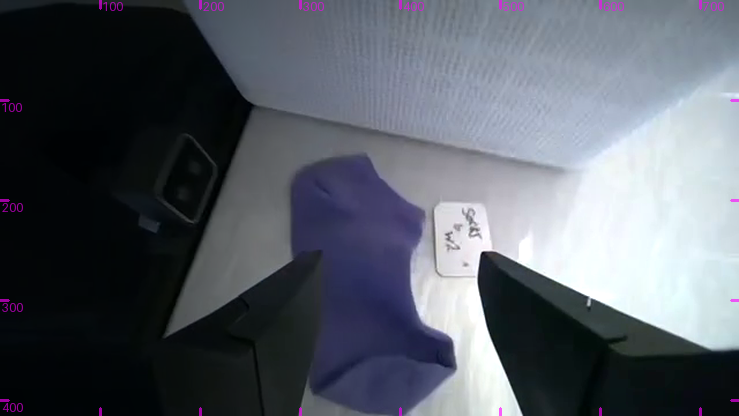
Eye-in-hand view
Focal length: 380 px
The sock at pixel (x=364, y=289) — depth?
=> It's about 8.6in away.
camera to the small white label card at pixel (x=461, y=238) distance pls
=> It's 9.7in away.
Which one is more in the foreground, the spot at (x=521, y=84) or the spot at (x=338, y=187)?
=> It's the spot at (x=521, y=84).
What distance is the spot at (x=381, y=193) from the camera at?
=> I'd say 9.6in.
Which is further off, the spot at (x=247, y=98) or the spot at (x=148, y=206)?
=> Farther: the spot at (x=247, y=98)
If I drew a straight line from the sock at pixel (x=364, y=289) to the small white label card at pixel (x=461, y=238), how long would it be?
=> Just about 2.9in.
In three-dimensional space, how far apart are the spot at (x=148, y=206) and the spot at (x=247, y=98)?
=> Approximately 4.2in.
